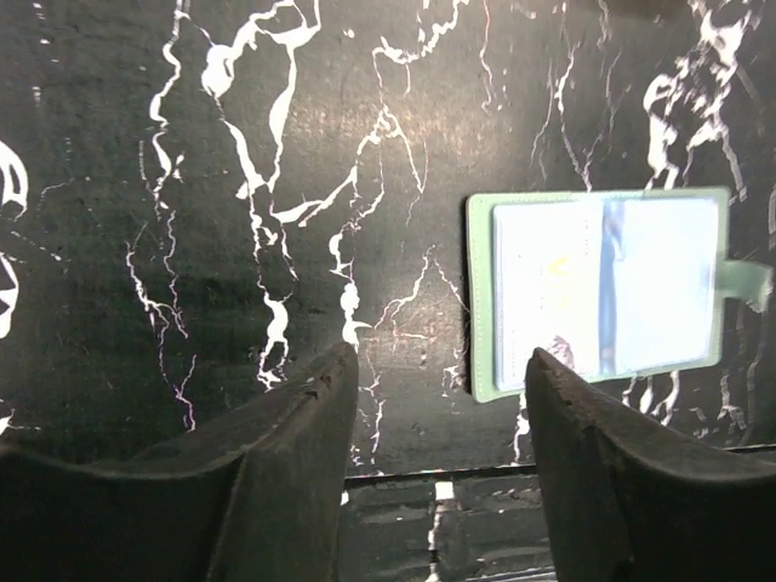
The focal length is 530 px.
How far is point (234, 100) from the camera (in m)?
0.218
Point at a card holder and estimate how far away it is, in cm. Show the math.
Position in the image: (605, 278)
Edges: (617, 191), (622, 378)
Span in the image = sqrt((622 - 617)^2 + (378 - 191)^2) = 187 px
Physical span: about 10.2 cm
Distance from the camera = focal length * physical span / span in the image = 530 * 10.2 / 187 = 28.9 cm
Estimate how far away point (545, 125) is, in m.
0.261
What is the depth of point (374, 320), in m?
0.251
